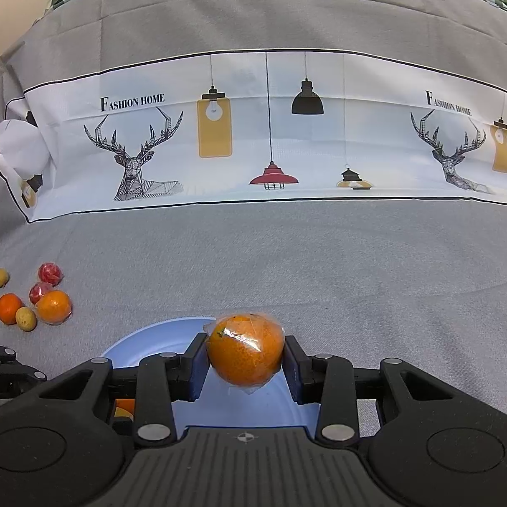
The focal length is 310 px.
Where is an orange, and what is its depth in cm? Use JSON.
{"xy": [246, 345], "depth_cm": 12.1}
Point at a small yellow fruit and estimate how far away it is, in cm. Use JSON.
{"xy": [25, 319], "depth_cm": 28.2}
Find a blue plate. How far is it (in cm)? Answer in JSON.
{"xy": [223, 405], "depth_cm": 23.3}
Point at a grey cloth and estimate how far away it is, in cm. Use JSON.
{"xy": [466, 290], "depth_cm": 30.5}
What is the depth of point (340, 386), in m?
0.078
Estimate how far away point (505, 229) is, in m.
0.393
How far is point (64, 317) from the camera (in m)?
0.302
